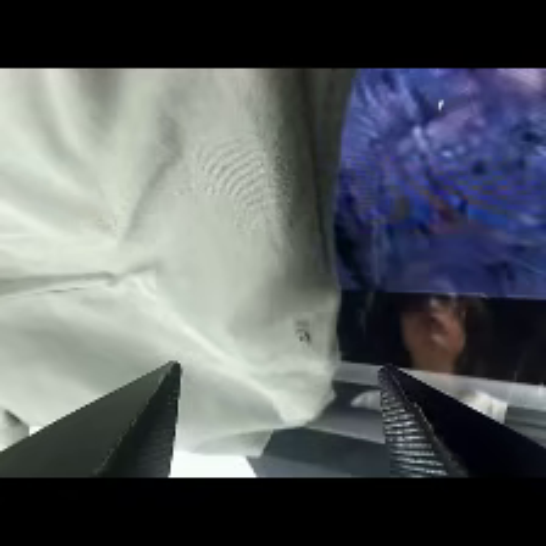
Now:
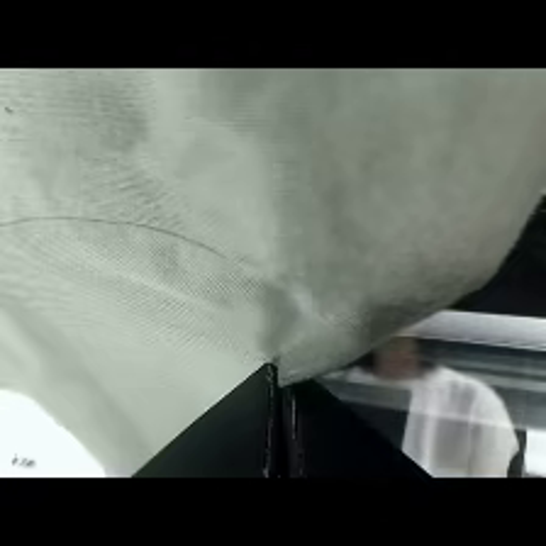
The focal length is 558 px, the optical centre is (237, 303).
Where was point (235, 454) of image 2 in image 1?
on the gripper
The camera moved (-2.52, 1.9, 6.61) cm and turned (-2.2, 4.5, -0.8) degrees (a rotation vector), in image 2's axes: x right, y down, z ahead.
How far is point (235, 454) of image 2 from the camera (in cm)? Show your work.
Match in image 1: it moves with the camera, so can't triangulate
Depth by eye: about 11.0 cm
